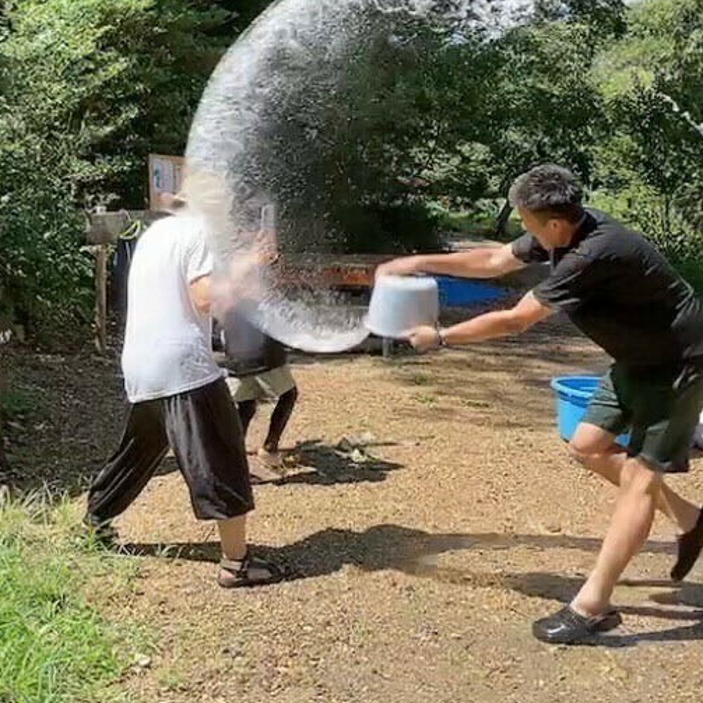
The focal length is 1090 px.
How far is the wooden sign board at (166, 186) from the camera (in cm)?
771.9
